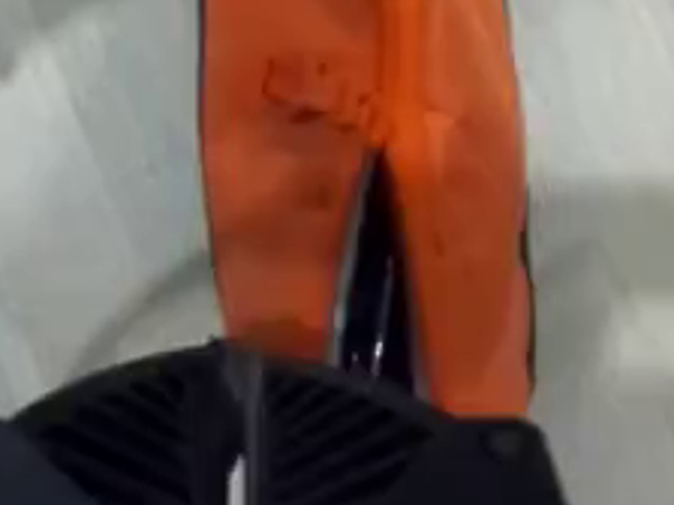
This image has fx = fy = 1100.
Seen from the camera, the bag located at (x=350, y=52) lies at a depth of 27.3 cm.
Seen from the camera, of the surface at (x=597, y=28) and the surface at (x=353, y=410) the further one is the surface at (x=597, y=28).
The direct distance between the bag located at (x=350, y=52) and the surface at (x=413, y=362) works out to 7.8 cm.
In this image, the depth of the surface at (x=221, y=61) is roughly 31.2 cm.
